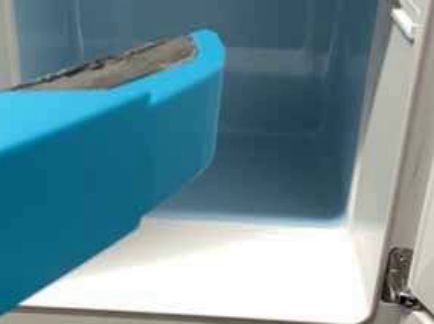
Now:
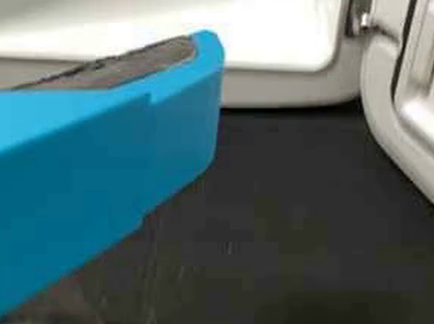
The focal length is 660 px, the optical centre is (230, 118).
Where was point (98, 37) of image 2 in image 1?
[137, 279]
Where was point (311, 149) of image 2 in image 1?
out of view
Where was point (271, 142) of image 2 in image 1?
out of view
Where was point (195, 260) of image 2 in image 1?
out of view
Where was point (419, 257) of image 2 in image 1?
out of view
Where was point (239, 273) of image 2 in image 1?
out of view
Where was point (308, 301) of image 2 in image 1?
out of view
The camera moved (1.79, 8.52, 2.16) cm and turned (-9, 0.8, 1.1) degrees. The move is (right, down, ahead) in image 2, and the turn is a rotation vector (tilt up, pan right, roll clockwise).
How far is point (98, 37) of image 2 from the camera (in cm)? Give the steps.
Match in image 1: (137, 279)
Lens distortion: small
With the camera's turn undone = (137, 279) rotated by (9, -0.8, -1.1) degrees = (132, 174)
Disparity in y = 174 − 37 = 137 px
Pixels from centre = 174 − 118 = 56 px
Depth = (focal length × move down − pixels from centre × move ahead) ÷ disparity = (660 × 8.52 − 56 × 2.16) ÷ 137 = (5623.2 − 120.96) ÷ 137 = 5502.24 ÷ 137 = 40.2 cm
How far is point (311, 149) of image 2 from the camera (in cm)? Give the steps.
Match in image 1: out of view, so can't triangulate
Depth ≈ 37.5 cm
